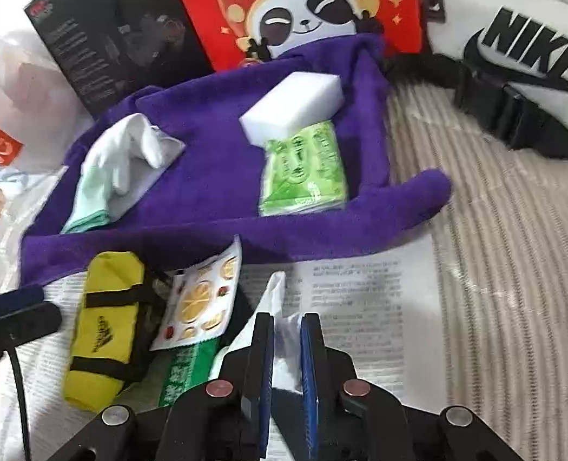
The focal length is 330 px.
the green tissue pack at (305, 173) depth estimate:
197 mm
range the orange-print wipes pack at (199, 303) to the white crumpled wrapper at (271, 303):
40 mm
the point at (476, 209) camera range:
190 mm
estimated 3D distance, the white sponge at (290, 108) to the green tissue pack at (305, 173):
78 mm
depth difference (the purple towel at (218, 194) farther than the point at (423, 249)):
76 mm
